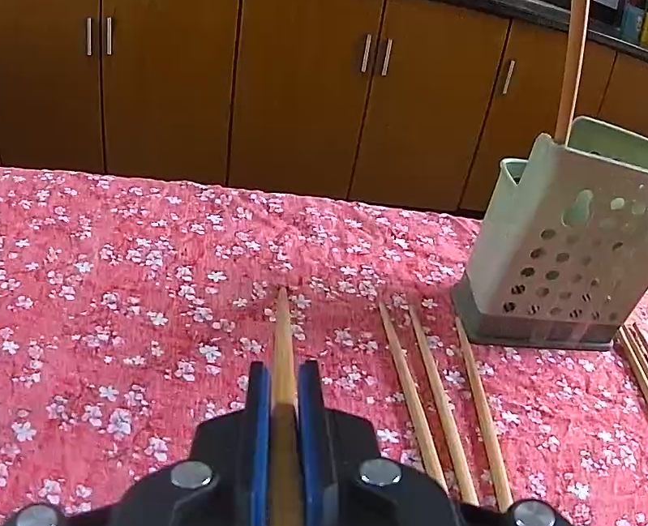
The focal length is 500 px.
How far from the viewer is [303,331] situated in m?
0.300

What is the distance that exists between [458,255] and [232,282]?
183mm

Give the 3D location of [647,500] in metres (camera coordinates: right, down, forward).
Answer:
(0.197, 0.141, 0.227)

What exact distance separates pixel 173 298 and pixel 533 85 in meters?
1.431

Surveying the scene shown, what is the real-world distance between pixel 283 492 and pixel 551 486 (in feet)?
0.709

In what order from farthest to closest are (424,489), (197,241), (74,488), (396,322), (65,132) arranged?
1. (65,132)
2. (197,241)
3. (396,322)
4. (74,488)
5. (424,489)

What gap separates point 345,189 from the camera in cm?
155.8

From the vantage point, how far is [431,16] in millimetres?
1237

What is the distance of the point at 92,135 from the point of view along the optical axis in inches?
52.96

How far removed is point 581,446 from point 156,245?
0.311m

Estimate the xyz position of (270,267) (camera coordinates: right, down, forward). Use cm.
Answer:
(-3.7, 0.3, 34.3)

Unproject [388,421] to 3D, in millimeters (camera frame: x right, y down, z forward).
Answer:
(36, 85, 257)

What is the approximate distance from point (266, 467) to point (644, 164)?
323 millimetres

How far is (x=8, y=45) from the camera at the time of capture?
1.125m

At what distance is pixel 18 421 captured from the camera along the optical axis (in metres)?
0.208

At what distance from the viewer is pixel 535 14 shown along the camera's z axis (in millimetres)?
1243

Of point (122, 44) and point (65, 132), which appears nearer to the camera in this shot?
point (122, 44)

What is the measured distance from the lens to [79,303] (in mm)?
281

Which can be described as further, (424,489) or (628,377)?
(628,377)

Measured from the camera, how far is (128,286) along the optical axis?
30.1 centimetres

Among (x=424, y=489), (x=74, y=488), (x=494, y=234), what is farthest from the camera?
(x=494, y=234)

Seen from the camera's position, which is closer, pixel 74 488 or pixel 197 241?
pixel 74 488

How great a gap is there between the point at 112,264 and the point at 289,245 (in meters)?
0.128
